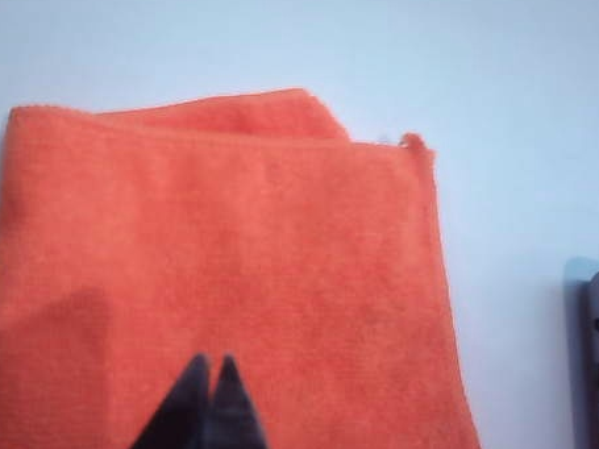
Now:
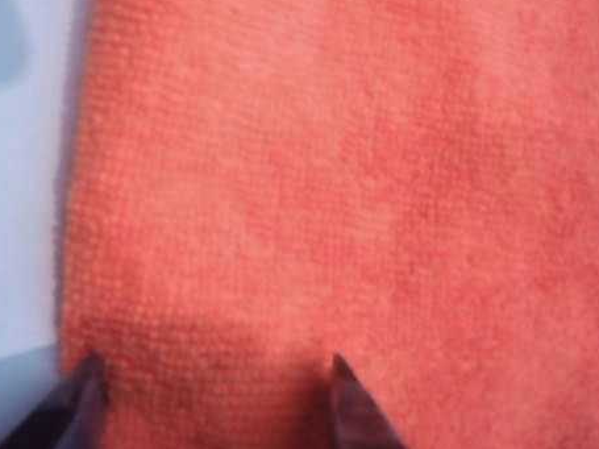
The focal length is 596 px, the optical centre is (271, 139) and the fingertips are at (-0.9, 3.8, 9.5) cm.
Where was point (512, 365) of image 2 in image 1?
[279, 428]
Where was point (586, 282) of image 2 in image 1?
[334, 365]
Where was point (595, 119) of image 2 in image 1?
[324, 254]
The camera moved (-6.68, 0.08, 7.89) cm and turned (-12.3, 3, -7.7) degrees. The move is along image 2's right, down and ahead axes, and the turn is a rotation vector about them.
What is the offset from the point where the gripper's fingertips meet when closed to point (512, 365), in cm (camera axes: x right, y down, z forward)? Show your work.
In image 1: (279, 428)
Lens distortion: small
Without the rotation = (279, 428) rotated by (12.3, -3, 7.7) degrees = (221, 280)
Shift in x = 221 - 512 = -291 px
Pixels from centre = 221 - 271 = -50 px
Depth = (focal length * move right - pixels from centre * move ahead) / shift = (596 * (-6.68) - (-50) * 7.89) / (-291) = (-3981.28 - (-394.5)) / (-291) = -3586.78 / (-291) = 12.3 cm
Right of the camera = (x - centre x) * depth / focal length = (512 - 271) * 12.3 / 596 = 5.0 cm
Down from the camera = (y - centre y) * depth / focal length = (365 - 139) * 12.3 / 596 = 4.7 cm
Offset = (right, down, depth) - fingertips = (5.0, 4.7, 12.3) - (-0.9, 3.8, 9.5) = (5.9, 0.9, 2.8) cm
Would closing now pinch that exact spot? no
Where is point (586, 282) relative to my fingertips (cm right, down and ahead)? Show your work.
In image 1: (334, 365)
Lens distortion: small
Without the rotation = (334, 365) rotated by (12.3, -3, 7.7) degrees = (279, 231)
Shift in x = 279 - 586 = -307 px
Pixels from centre = 279 - 271 = 8 px
Depth = (focal length * move right - pixels from centre * move ahead) / shift = (596 * (-6.68) - 8 * 7.89) / (-307) = (-3981.28 - 63.12) / (-307) = -4044.4 / (-307) = 13.2 cm
Right of the camera = (x - centre x) * depth / focal length = (586 - 271) * 13.2 / 596 = 7.0 cm
Down from the camera = (y - centre y) * depth / focal length = (282 - 139) * 13.2 / 596 = 3.2 cm
Offset = (right, down, depth) - fingertips = (7.0, 3.2, 13.2) - (-0.9, 3.8, 9.5) = (7.9, -0.6, 3.7) cm
Would closing now pinch that exact spot? no
